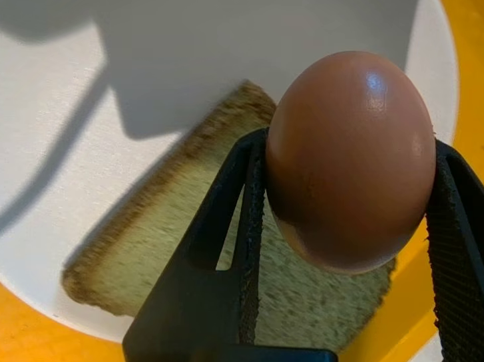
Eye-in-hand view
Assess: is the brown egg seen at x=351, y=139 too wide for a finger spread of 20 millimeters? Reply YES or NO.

YES

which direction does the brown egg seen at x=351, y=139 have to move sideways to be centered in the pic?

left

